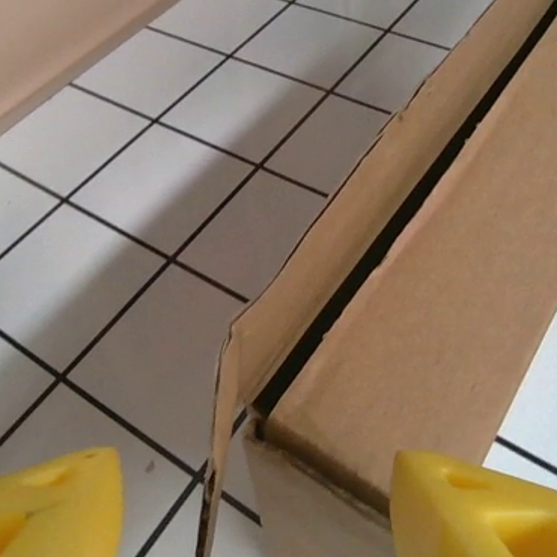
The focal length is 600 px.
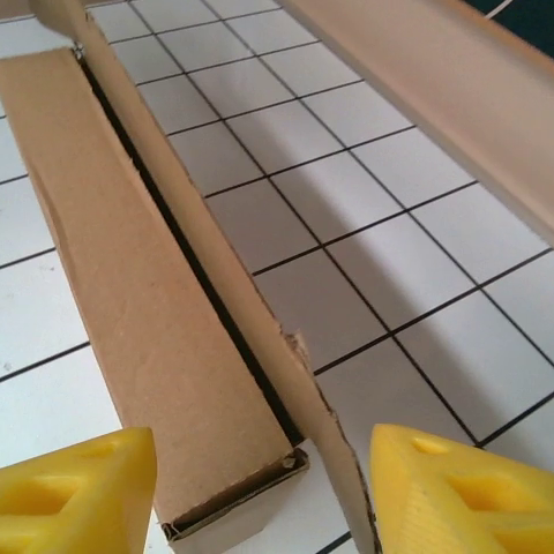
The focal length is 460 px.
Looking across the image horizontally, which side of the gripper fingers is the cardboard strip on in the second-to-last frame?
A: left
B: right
B
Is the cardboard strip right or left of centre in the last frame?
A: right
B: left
B
